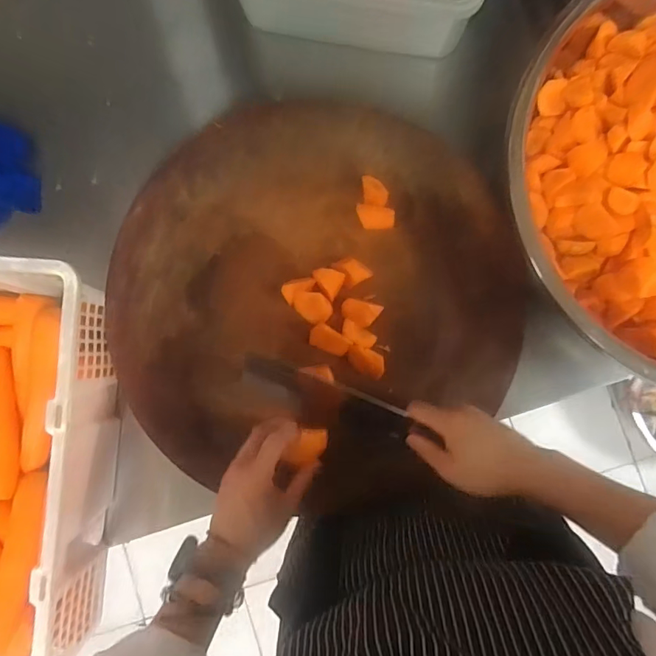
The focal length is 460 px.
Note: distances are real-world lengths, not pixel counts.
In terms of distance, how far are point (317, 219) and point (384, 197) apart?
83mm

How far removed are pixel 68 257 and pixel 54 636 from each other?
47.4cm

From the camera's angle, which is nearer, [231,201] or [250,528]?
[250,528]

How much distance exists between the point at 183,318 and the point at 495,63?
57.5cm

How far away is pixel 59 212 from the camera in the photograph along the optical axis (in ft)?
2.172

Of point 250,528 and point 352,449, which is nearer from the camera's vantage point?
point 250,528

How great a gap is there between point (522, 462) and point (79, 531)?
1.610 feet

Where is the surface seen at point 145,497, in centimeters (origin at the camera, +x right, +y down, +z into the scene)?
(-26.1, 24.3, 65.9)

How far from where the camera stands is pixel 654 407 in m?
1.242

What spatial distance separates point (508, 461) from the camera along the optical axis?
1.336 feet

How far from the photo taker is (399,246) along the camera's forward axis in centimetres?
53.6

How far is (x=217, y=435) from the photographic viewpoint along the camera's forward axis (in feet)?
1.750

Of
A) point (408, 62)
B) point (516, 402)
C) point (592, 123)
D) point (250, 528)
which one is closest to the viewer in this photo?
point (250, 528)

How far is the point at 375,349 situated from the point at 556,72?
409mm

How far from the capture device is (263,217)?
21.86 inches

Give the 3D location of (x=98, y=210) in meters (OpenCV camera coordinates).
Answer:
(-0.330, -0.169, 0.663)

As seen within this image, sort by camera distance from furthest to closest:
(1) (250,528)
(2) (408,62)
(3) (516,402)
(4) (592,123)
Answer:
(2) (408,62) → (3) (516,402) → (4) (592,123) → (1) (250,528)

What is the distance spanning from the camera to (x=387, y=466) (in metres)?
0.503

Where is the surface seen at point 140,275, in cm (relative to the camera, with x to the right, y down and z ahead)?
(-22.5, -6.3, 55.3)

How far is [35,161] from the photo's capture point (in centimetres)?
64.1

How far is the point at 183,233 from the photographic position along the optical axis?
0.554 meters

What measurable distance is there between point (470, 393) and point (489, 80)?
0.477 meters
